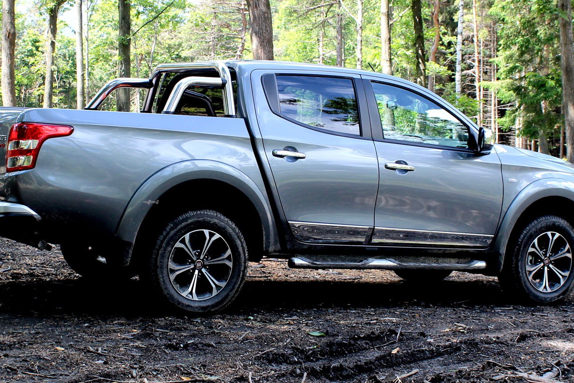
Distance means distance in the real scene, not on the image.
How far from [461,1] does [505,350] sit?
32320 mm

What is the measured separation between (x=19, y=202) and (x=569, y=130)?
59.8 ft

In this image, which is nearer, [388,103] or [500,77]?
[388,103]

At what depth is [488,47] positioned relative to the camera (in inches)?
2037

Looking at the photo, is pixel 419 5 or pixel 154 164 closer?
pixel 154 164

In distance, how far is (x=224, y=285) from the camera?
204 inches

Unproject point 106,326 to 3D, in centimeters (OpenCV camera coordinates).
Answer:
(-126, 95, 473)

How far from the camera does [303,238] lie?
17.7ft

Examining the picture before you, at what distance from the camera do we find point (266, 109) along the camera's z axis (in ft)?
17.6

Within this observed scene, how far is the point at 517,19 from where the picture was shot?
27.6 m

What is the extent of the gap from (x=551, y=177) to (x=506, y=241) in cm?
77

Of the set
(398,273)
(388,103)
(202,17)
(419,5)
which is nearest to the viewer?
(388,103)

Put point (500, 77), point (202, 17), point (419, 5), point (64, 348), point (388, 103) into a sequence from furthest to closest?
1. point (202, 17)
2. point (500, 77)
3. point (419, 5)
4. point (388, 103)
5. point (64, 348)

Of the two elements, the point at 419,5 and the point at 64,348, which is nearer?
the point at 64,348

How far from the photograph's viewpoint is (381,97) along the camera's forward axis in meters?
5.86

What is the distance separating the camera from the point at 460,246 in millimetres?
5991

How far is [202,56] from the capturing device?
182ft

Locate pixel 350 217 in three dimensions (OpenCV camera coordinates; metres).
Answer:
(0.51, 0.21, 5.50)

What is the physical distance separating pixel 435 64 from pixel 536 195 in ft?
85.7

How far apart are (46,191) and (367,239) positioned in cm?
255

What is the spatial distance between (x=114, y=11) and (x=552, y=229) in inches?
1541

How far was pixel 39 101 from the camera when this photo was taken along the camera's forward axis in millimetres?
67303

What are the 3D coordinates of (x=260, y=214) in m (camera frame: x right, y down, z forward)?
(-0.21, 0.18, 5.21)
